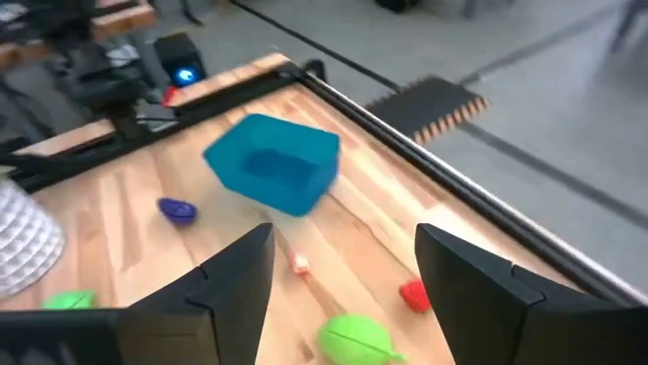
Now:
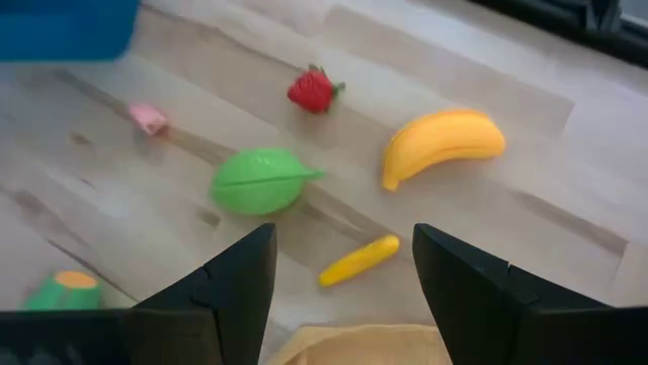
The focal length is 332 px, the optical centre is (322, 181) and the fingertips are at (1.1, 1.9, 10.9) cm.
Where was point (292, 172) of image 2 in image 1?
[382, 347]
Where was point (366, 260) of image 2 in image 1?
out of view
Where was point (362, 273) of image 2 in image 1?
out of view
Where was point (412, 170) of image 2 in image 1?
out of view
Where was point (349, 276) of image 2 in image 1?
out of view
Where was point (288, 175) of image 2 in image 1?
[378, 347]
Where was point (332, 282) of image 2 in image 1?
out of view
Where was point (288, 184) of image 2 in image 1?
[375, 354]
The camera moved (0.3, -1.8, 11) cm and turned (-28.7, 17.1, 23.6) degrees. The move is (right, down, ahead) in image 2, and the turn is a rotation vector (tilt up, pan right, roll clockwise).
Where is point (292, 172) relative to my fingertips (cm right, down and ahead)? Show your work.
In image 1: (382, 347)
Lens distortion: small
Without the rotation = (382, 347) rotated by (28.7, -17.1, -23.6) degrees = (304, 157)
Disparity in y = 157 - 172 = -15 px
Pixels from centre = 157 - 181 = -24 px
Depth = (focal length * move down - pixels from centre * move ahead) / disparity = (332 * (-1.8) - (-24) * 11) / (-15) = (-597.6 - (-264)) / (-15) = -333.6 / (-15) = 22.2 cm
Right of the camera = (x - centre x) * depth / focal length = (292 - 322) * 22.2 / 332 = -2.0 cm
Down from the camera = (y - centre y) * depth / focal length = (172 - 181) * 22.2 / 332 = -0.6 cm
Offset = (right, down, depth) - fingertips = (-2.0, -0.6, 22.2) - (1.1, 1.9, 10.9) = (-3.1, -2.5, 11.3) cm
If I closed now, would that point be between the fingertips? no
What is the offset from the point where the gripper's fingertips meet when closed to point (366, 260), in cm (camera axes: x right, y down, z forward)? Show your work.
In image 1: out of view, so can't triangulate
Depth ≈ 23.8 cm
Right of the camera = (x - centre x) * depth / focal length = (366 - 322) * 23.8 / 332 = 3.2 cm
Down from the camera = (y - centre y) * depth / focal length = (260 - 181) * 23.8 / 332 = 5.7 cm
Offset = (right, down, depth) - fingertips = (3.2, 5.7, 23.8) - (1.1, 1.9, 10.9) = (2.1, 3.8, 12.9) cm
If I closed now, would that point be between the fingertips? no
